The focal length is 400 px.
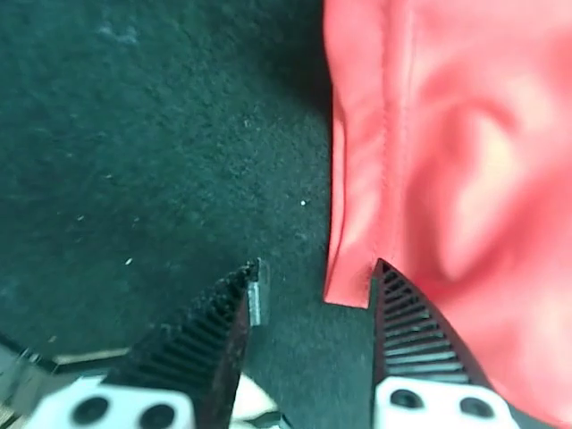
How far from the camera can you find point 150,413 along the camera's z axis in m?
0.072

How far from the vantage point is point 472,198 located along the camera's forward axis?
0.123 metres

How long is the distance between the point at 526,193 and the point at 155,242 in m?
0.122

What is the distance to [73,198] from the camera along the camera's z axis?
0.134 meters

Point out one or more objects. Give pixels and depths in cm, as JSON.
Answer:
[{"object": "red shirt", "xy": [447, 161], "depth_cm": 12.0}]

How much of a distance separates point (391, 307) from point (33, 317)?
14.0 cm

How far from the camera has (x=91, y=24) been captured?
0.111 m

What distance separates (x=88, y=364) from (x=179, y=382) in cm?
11.2

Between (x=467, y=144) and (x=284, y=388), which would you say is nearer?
(x=467, y=144)

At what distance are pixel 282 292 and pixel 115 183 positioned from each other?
0.069m

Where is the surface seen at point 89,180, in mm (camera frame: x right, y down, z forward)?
(-67, -11, 131)

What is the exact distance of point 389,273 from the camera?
0.123 m

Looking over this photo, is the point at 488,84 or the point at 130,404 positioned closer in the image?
the point at 130,404

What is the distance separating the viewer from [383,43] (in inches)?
4.37

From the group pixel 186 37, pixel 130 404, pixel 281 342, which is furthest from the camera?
pixel 281 342

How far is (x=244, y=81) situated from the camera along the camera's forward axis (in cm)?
11.5

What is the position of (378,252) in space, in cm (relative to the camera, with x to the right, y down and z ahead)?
(2.7, 1.2, 13.4)

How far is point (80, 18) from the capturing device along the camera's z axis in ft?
0.361
